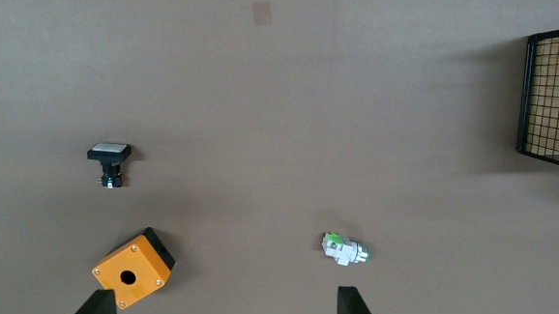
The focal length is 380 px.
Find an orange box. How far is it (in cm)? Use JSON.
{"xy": [136, 269], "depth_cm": 50.4}
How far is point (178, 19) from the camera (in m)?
0.501
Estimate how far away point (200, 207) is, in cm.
55.5
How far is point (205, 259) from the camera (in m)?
0.573
